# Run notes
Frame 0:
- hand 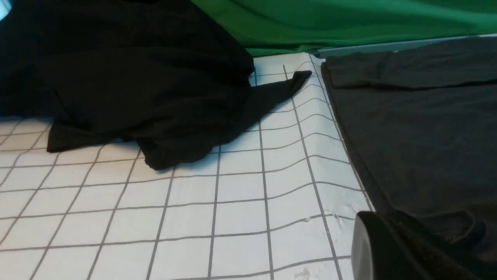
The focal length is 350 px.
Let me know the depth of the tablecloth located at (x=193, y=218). Around 31.6 centimetres
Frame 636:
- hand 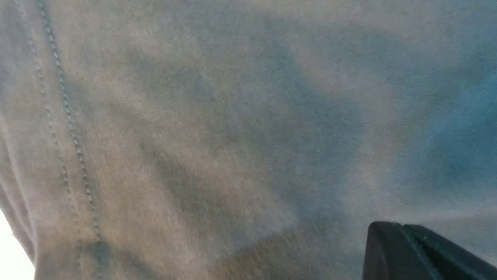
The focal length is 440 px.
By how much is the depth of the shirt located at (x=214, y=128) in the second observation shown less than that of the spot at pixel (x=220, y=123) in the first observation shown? 25.6 centimetres
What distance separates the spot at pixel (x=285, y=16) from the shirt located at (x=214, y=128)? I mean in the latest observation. Around 3.9 centimetres
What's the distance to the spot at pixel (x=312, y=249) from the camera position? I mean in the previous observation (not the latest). Around 27.8 centimetres
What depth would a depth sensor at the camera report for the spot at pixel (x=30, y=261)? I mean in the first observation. Around 28.9 centimetres
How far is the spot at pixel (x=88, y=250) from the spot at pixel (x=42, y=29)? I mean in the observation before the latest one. Around 26.4 centimetres
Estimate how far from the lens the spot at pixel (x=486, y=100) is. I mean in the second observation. Around 13.5 centimetres
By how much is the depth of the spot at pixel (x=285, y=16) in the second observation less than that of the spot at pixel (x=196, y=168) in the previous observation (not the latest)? 24.1 centimetres
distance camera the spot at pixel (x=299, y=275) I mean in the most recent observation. Around 13.5 centimetres
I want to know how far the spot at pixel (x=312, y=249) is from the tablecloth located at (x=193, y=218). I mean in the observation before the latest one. Around 10.8 centimetres
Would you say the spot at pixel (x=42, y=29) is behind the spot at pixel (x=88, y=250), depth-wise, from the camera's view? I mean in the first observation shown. Yes
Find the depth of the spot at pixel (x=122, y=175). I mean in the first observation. Around 37.3 centimetres
